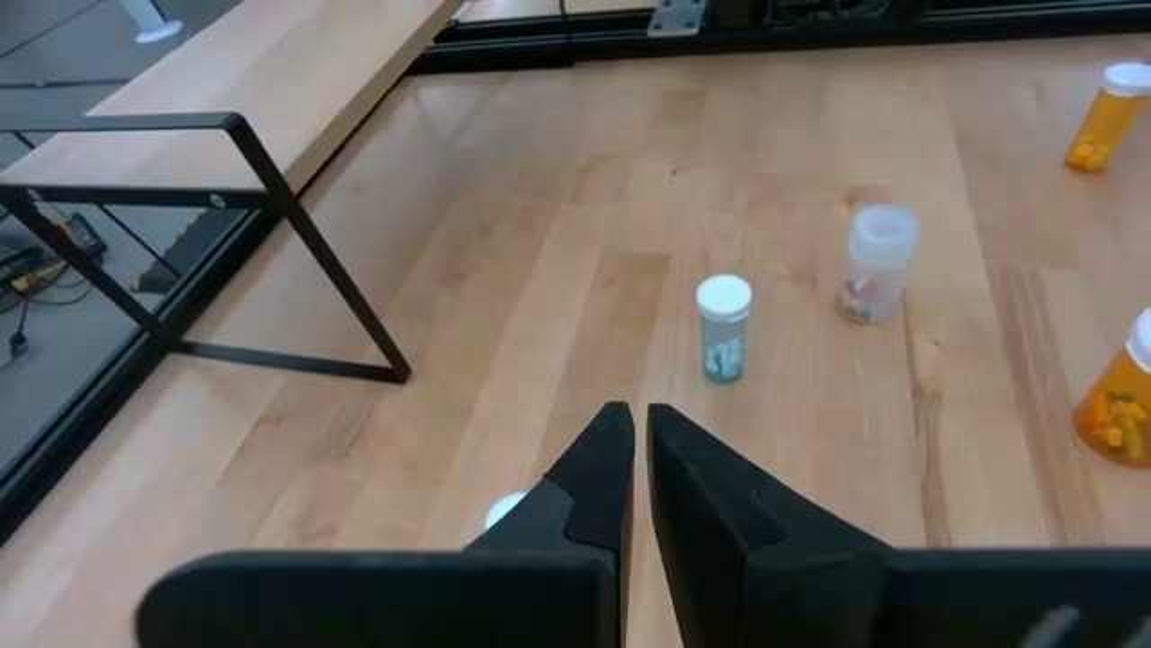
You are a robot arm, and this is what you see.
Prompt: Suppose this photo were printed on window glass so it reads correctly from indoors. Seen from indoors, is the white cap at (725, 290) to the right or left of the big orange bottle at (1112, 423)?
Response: left

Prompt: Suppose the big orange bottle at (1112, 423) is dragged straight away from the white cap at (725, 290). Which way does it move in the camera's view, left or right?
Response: right

